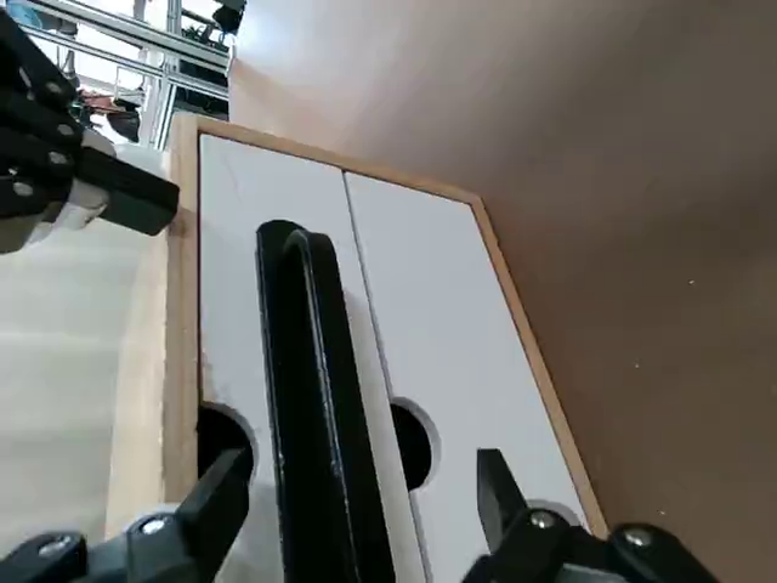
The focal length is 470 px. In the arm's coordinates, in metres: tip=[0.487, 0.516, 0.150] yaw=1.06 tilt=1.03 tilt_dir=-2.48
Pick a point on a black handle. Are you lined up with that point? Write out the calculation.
Black handle: pixel (304, 363)
Where the gripper would land if it went straight down: (364, 458)
Offset right in the picture ~ -0.032 m
Offset up in the picture ~ 0.033 m
Picture right, in the arm's axes = (cos(yaw), sin(yaw)) = (cos(1.06), sin(1.06)) = (0.489, 0.872)
Picture up, in the arm's axes = (-sin(yaw), cos(yaw)) = (-0.872, 0.489)
Move = offset right * picture right + offset up * picture up = -0.032 * (0.489, 0.872) + 0.033 * (-0.872, 0.489) = (-0.044, -0.012) m
Target = tip + move = (0.487, 0.516) + (-0.044, -0.012) = (0.443, 0.504) m
Length of the move = sqrt((-0.044)**2 + (-0.012)**2) = 0.046 m
Lined up (within 0.02 m)? 0.046 >= 0.02, so no
